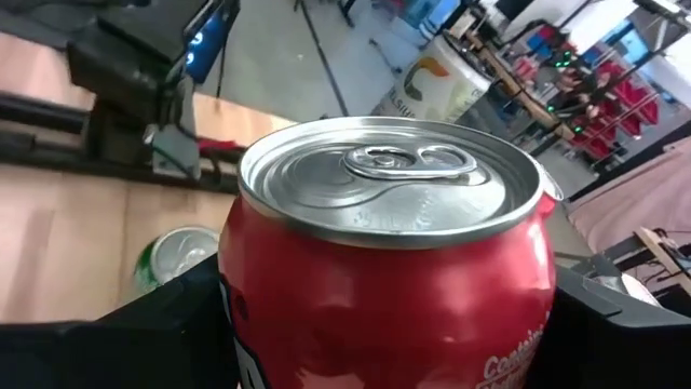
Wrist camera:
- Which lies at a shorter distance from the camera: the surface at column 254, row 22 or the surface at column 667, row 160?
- the surface at column 254, row 22
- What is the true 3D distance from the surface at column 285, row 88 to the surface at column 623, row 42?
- 3.26 metres
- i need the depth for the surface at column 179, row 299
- 0.07 metres
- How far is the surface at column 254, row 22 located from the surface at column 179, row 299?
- 2.95 metres
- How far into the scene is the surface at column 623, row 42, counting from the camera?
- 3.28 metres
